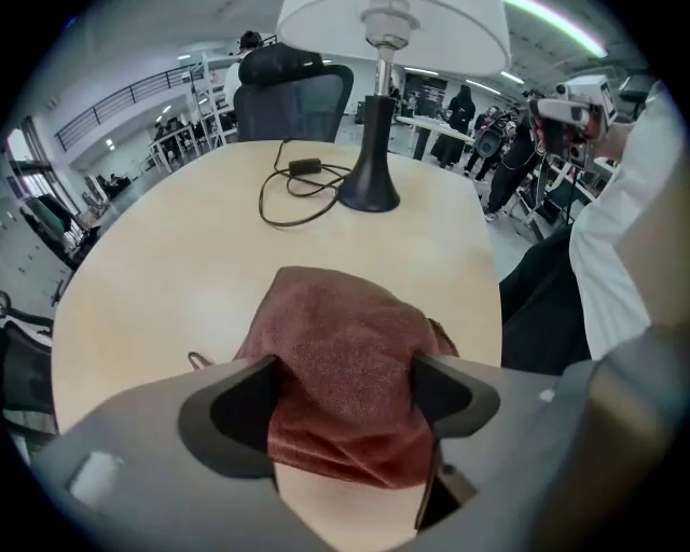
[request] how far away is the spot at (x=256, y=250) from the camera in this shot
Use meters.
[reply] 0.168 m
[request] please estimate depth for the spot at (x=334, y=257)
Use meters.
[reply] 0.168 m
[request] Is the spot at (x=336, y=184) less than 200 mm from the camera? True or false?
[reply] False
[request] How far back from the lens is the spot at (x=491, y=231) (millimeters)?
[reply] 1416 mm
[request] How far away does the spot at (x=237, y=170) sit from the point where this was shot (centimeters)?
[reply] 31.5 cm
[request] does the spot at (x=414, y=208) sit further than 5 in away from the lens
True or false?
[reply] True
